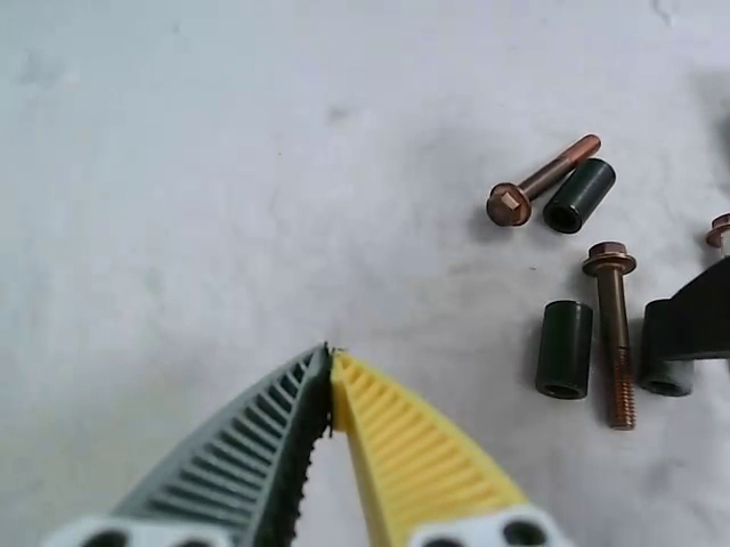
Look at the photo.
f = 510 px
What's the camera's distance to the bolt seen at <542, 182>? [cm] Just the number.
23.2
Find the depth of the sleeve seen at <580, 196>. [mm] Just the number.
223
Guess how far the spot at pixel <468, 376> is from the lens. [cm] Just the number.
19.9
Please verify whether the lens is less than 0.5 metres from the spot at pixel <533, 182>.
Yes.
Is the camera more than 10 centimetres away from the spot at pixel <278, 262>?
Yes.
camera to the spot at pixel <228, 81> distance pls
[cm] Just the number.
26.4
